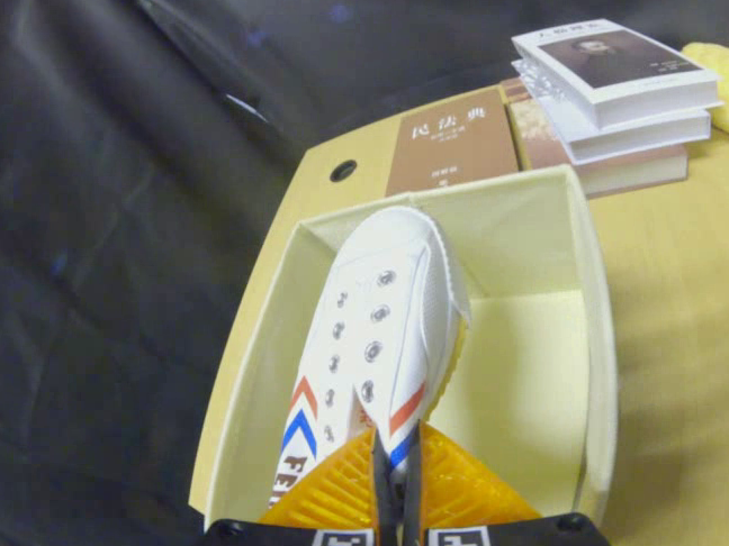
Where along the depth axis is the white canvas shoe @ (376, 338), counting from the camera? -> Approx. 147 mm.
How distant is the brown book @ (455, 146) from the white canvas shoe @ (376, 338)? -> Approx. 372 mm.
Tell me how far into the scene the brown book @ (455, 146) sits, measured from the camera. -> Approx. 431 mm.
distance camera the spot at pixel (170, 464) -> Approx. 539 mm.
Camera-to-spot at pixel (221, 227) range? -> Approx. 741 mm.
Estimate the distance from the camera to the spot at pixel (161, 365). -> Approx. 598 mm.
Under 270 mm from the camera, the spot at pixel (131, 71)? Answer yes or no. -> No.
